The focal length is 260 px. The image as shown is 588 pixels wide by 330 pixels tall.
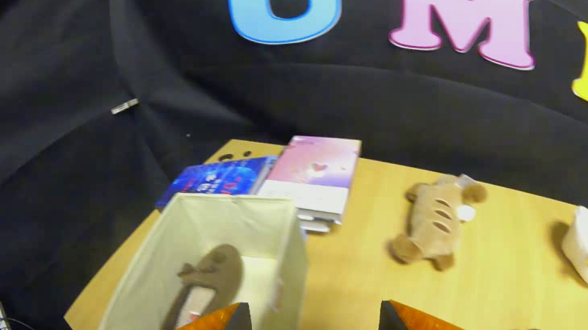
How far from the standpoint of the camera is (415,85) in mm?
577

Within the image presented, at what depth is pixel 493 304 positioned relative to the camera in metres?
0.282

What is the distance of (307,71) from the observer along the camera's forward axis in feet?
2.207

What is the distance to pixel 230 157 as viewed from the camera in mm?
828

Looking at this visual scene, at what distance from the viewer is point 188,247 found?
40.7 cm

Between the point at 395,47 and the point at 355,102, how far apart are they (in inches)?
7.99

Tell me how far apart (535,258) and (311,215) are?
467 millimetres

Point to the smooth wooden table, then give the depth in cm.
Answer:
(503, 280), 31.3 cm

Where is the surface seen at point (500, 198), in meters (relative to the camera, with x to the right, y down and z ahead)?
(0.479, 0.070, 0.477)

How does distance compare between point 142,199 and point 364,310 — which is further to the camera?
point 142,199

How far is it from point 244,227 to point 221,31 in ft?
2.143

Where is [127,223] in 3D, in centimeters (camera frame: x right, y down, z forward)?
(-69.8, 24.4, 91.8)

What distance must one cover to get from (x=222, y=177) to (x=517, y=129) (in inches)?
30.09

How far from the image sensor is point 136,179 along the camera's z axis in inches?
37.66

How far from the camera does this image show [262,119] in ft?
2.756

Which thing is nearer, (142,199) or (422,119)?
(422,119)

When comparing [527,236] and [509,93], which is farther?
[509,93]

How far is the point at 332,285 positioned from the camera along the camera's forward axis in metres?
0.387
